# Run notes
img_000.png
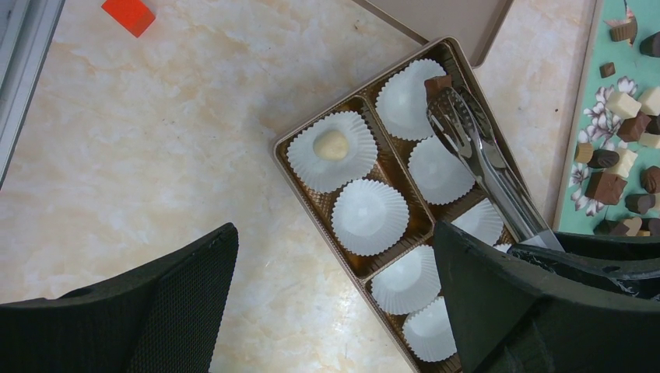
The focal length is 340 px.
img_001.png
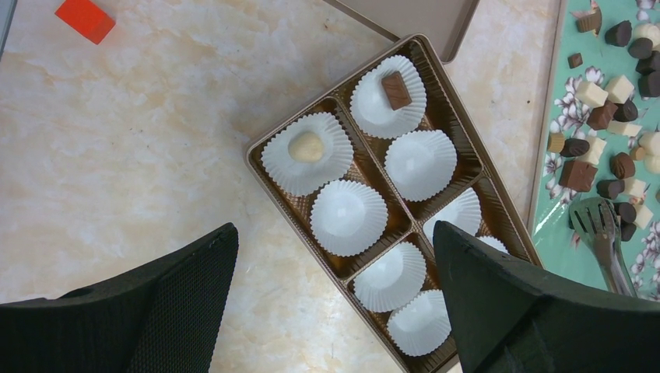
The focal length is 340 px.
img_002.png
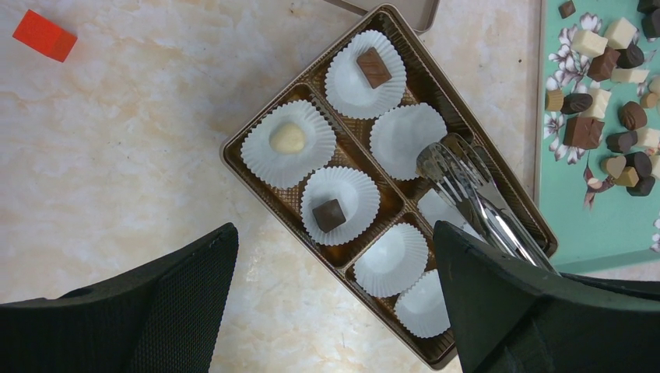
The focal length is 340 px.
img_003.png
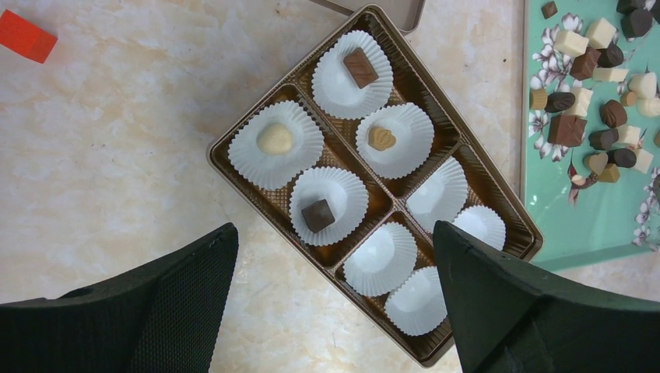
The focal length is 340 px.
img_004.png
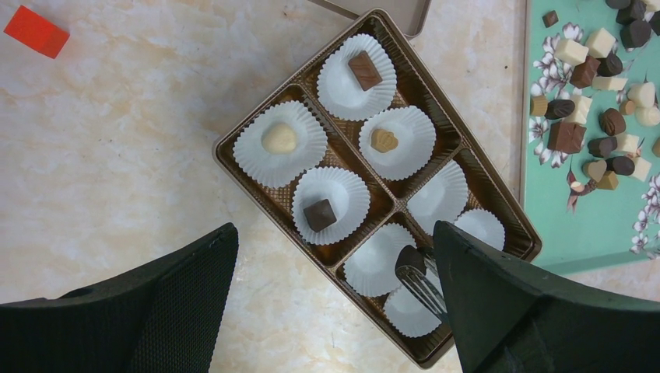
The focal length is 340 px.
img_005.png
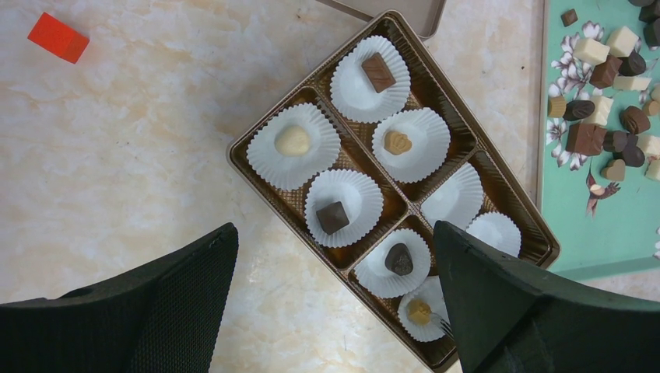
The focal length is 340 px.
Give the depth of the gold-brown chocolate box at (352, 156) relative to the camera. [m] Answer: around 0.337 metres
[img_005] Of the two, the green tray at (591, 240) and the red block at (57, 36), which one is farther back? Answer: the green tray
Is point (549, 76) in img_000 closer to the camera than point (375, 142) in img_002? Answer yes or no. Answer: no
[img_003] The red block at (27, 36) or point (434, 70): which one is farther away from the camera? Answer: point (434, 70)
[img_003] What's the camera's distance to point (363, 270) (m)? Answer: around 0.367 metres
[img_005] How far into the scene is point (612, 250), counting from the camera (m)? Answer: around 0.458 metres
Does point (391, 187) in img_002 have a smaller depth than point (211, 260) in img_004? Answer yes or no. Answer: no
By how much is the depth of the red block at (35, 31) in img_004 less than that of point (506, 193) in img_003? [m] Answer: 0.102 metres
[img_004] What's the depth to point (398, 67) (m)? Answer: around 0.333 metres
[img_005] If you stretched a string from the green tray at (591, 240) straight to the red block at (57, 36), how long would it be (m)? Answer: around 0.625 metres
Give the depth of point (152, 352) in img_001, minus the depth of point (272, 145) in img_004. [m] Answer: -0.250 metres
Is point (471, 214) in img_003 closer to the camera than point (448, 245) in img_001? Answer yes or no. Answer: no
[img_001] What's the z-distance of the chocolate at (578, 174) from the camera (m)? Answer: around 0.426 metres
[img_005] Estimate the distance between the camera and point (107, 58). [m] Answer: around 0.296 metres
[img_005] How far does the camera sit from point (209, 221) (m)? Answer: around 0.334 metres
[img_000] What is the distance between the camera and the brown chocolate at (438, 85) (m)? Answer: around 0.299 metres
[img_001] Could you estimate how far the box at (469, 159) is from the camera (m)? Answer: around 0.359 metres
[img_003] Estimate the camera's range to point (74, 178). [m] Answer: around 0.294 metres
